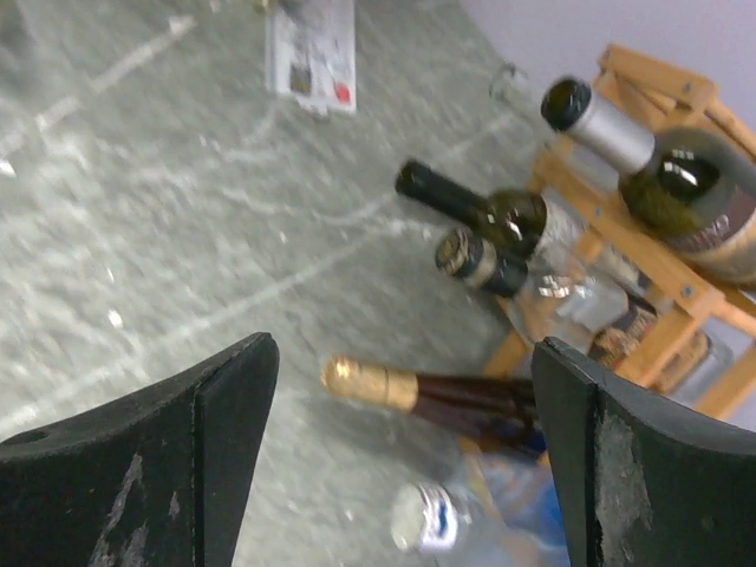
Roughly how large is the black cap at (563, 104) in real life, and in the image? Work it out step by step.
Actual size ≈ 2.8 cm
Edges: (547, 121), (585, 83)
Apparent size = √((585 − 547)² + (121 − 83)²) = 54 px
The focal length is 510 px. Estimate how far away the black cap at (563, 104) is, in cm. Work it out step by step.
Distance = focal length × actual size ÷ apparent size = 510 × 2.8 ÷ 54 = 26.4 cm
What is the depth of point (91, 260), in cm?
33.0
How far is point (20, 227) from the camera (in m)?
0.31
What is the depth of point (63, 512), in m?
0.06
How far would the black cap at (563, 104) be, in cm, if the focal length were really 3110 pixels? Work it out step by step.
Distance = focal length × actual size ÷ apparent size = 3110 × 2.8 ÷ 54 = 161.3 cm
